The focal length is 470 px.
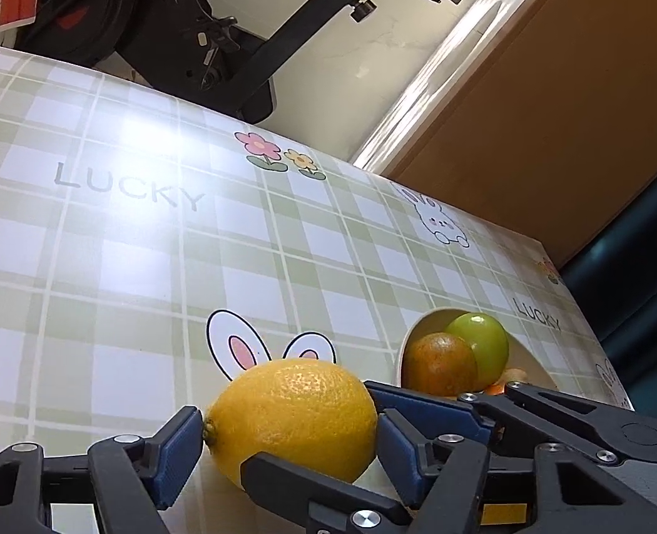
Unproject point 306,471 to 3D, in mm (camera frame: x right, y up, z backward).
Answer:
(-5, -50, -107)

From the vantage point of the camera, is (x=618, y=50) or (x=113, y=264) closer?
(x=113, y=264)

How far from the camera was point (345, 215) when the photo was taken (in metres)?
0.355

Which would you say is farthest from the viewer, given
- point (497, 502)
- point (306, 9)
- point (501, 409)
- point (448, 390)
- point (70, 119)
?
point (306, 9)

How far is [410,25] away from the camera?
1.047 m

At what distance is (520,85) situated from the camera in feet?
1.822

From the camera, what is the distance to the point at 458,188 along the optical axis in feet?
2.162

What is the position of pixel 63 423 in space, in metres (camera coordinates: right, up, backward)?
(-0.094, -0.055, -0.141)

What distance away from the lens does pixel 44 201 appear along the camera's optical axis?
0.657ft

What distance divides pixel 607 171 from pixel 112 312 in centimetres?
66.2

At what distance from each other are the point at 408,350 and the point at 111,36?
3.283 ft

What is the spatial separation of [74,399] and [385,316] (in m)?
0.197

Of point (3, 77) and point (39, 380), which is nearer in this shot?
point (39, 380)

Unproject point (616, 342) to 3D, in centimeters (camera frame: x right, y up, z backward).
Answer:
(44.0, -10.4, -61.0)

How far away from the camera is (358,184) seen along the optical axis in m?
0.412

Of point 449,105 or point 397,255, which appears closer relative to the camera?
point 397,255

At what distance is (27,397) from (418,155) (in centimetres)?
59.3

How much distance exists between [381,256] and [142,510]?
0.291m

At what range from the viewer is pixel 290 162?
37.0 centimetres

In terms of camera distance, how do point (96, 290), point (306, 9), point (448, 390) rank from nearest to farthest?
point (96, 290) < point (448, 390) < point (306, 9)

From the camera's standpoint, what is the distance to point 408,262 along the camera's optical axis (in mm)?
364

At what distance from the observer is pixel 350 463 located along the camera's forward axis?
0.456ft

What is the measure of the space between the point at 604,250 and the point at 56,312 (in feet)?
2.341
